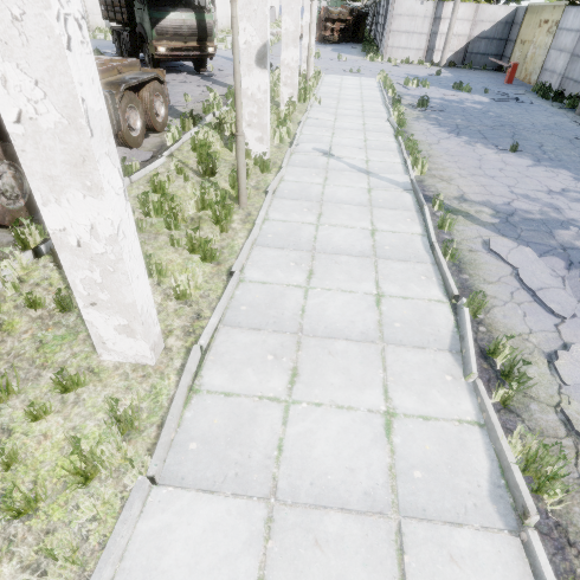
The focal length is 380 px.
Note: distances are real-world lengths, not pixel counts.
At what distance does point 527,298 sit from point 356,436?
359 cm

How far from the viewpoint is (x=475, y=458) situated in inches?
130

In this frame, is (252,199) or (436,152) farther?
(436,152)

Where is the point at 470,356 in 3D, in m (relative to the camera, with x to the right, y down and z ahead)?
(2.02, 0.76, 4.12)

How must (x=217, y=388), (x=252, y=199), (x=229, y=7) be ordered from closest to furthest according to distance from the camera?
1. (x=217, y=388)
2. (x=252, y=199)
3. (x=229, y=7)

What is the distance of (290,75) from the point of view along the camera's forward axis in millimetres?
13963

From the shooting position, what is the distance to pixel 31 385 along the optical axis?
387 cm

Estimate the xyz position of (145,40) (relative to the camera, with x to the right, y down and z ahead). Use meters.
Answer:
(-6.90, -11.89, 19.17)

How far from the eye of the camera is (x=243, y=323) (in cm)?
472

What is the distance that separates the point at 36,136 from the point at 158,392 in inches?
94.3

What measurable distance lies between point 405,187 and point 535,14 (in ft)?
81.2

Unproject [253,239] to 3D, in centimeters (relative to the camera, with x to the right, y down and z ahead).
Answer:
(-58, -81, 631)

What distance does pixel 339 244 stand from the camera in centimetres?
643

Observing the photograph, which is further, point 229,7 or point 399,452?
point 229,7

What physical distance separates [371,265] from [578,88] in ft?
65.7

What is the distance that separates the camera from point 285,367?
415 cm

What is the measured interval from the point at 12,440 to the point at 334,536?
2.89 metres

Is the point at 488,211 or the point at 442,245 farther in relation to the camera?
the point at 488,211

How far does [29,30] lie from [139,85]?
30.2 feet

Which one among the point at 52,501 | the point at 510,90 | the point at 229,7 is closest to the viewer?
the point at 52,501

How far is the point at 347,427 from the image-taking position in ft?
11.6

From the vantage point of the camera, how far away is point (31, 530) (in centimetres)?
278

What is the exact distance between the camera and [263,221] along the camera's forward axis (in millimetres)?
6994
